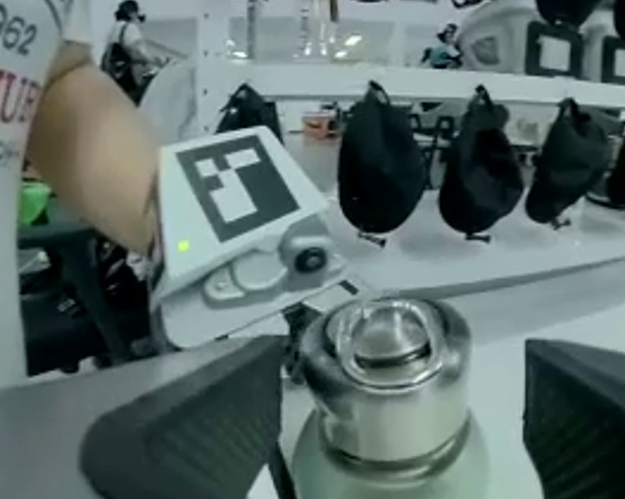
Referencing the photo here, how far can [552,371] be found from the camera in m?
0.080

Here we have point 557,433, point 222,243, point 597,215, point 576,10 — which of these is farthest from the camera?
point 597,215

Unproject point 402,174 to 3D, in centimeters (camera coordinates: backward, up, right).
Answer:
(-51.0, 10.8, 13.1)

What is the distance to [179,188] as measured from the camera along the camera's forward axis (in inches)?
6.39

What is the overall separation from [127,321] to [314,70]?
3.012 ft

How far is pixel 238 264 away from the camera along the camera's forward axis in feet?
0.571

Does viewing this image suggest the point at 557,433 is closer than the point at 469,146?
Yes

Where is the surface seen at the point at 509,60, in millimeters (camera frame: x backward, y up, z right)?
(-669, 430, 450)

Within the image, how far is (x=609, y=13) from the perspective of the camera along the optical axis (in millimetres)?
618

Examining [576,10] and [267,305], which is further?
[576,10]

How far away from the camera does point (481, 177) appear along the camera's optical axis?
54.1 centimetres

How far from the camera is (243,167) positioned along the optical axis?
0.592 ft

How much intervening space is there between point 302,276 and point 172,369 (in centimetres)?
10.3

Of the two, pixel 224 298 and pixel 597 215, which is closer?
pixel 224 298

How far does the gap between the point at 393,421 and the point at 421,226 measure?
0.714 meters

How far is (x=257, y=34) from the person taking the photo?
98.3 cm

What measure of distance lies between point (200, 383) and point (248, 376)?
0.050ft

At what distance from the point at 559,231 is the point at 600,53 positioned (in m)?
0.519

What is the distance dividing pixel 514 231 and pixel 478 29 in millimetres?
523

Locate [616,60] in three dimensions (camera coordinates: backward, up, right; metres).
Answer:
(-0.672, 0.497, 0.834)

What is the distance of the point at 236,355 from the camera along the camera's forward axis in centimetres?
9.7

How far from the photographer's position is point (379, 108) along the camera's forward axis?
51.1 cm

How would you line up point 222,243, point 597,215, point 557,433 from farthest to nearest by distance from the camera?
point 597,215, point 222,243, point 557,433
